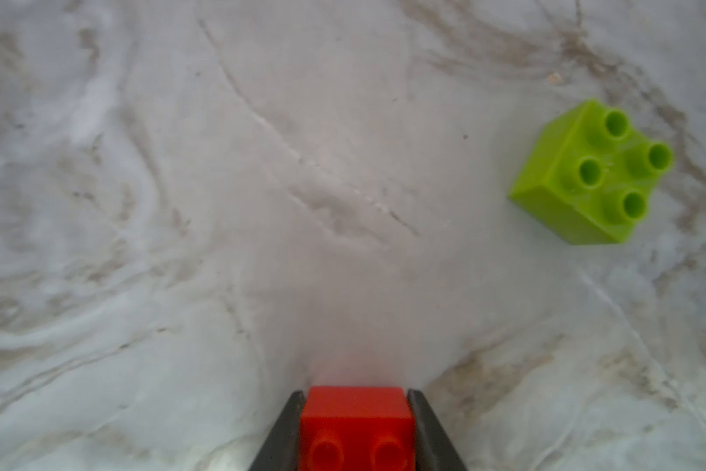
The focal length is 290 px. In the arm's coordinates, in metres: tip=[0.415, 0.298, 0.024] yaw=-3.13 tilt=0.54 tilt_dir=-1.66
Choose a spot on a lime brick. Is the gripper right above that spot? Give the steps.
Lime brick: pixel (594, 167)
Going straight down, the gripper lands at: (359, 407)
Gap right in the picture ≈ 0.068 m
Gap up in the picture ≈ 0.069 m
Picture right, in the arm's axes = (cos(yaw), sin(yaw)) = (cos(-3.13), sin(-3.13)) = (-1.000, -0.012)
Picture up, in the arm's axes = (-sin(yaw), cos(yaw)) = (0.012, -1.000)
Move = gap right × picture right + gap up × picture up = 0.068 × (-1.000, -0.012) + 0.069 × (0.012, -1.000) = (-0.067, -0.070) m
New position = tip + move = (0.415, 0.298) + (-0.067, -0.070) = (0.348, 0.228) m
Length of the move = √((-0.067)² + (-0.070)²) = 0.097 m
Lined up (within 0.02 m)? 0.097 ≥ 0.02, so no
